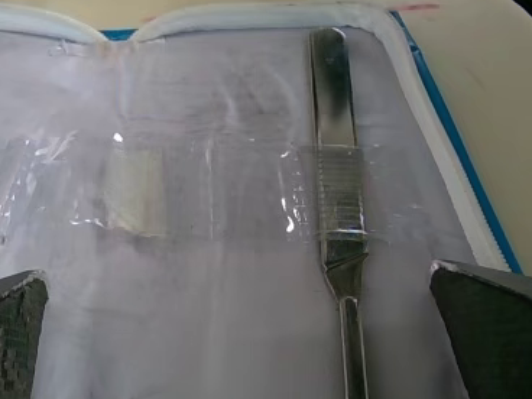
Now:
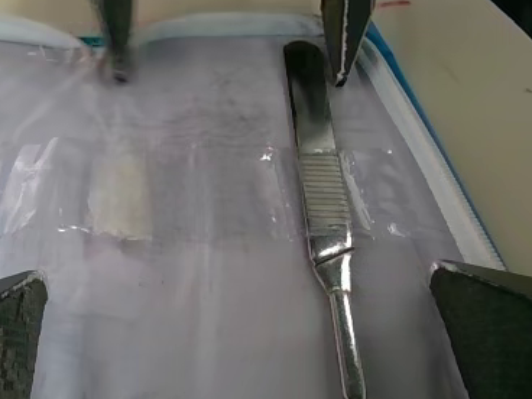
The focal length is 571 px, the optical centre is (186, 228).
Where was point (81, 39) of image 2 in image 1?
[103, 33]
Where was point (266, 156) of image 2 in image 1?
[284, 153]
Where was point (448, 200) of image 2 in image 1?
[468, 205]
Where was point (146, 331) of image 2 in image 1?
[155, 327]
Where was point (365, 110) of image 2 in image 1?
[387, 107]
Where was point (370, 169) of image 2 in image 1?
[389, 169]
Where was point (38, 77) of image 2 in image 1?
[59, 70]
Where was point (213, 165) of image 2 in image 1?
[229, 163]
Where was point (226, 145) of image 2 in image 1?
[243, 143]
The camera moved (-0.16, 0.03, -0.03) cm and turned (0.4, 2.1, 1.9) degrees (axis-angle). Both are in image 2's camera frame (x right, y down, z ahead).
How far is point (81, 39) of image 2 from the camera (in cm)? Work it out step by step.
In image 1: (103, 33)
Lens distortion: small
Corrected for the turn = (103, 33) rotated by (-0.4, -2.1, -1.9) degrees = (75, 39)
Shift in x = 75 - 81 = -6 px, too small to triangulate
Estimated depth: about 18.8 cm
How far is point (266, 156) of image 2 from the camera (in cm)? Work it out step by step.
In image 1: (284, 153)
Lens distortion: small
Corrected for the turn = (284, 153) rotated by (-0.4, -2.1, -1.9) degrees = (260, 155)
Shift in x = 260 - 266 = -6 px, too small to triangulate
Estimated depth: about 13.9 cm
